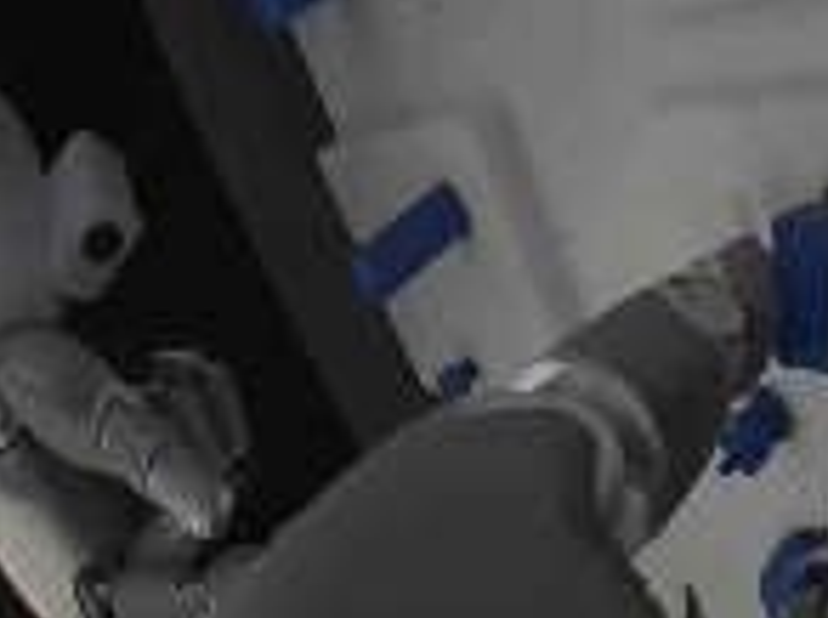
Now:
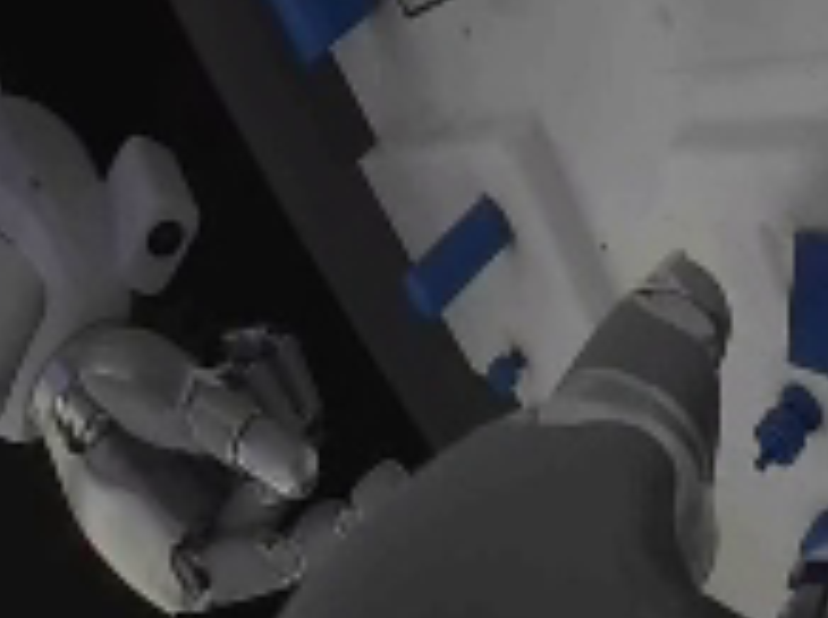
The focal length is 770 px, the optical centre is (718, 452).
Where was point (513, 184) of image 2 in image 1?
[473, 167]
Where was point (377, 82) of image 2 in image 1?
[340, 70]
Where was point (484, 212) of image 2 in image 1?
[440, 199]
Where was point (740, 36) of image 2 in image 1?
out of view
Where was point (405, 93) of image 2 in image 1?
[368, 82]
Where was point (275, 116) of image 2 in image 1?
[236, 115]
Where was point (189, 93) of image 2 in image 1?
[153, 91]
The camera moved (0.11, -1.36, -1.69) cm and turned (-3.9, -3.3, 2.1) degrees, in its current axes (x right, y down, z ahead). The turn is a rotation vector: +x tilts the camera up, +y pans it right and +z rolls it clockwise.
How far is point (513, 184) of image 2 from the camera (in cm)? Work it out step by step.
Same point in image 1: (473, 167)
Lens distortion: too large to triangulate
Estimated depth ≈ 23.4 cm
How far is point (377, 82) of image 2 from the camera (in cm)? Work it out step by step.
Same point in image 1: (340, 70)
Lens distortion: too large to triangulate
Estimated depth ≈ 29.2 cm
